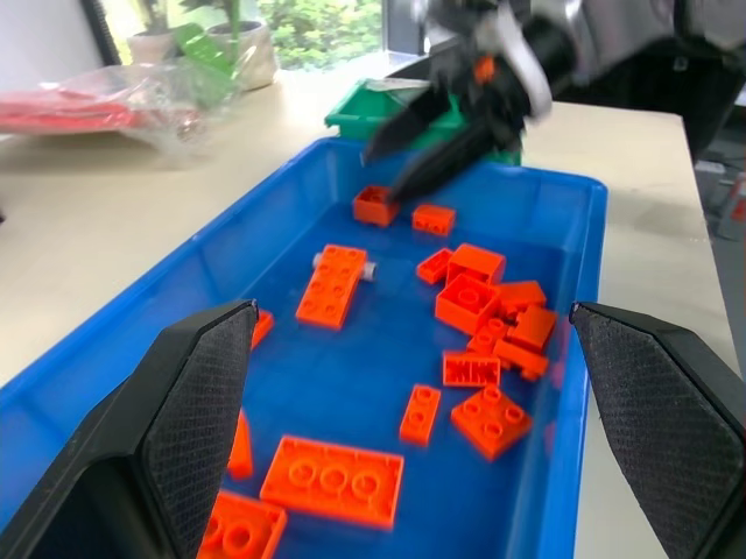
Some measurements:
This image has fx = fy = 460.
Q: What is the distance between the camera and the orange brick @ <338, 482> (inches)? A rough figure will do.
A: 8
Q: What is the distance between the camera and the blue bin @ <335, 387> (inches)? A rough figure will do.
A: 10
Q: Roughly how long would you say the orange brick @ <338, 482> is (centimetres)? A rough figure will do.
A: 6
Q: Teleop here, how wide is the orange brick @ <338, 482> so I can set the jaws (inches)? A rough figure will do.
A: 1
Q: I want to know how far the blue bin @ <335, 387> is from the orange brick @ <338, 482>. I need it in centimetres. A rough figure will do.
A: 6
